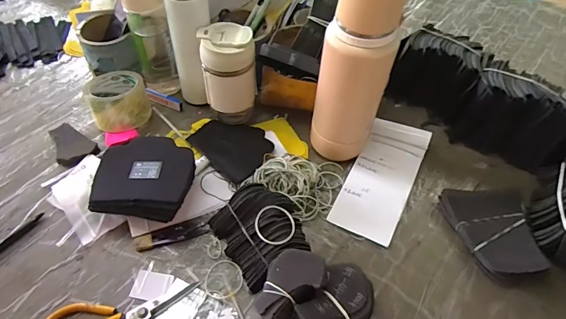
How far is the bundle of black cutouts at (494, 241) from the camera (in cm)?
48.7
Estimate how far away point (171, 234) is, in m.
0.500
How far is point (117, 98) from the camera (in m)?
0.590
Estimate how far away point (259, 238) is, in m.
0.450
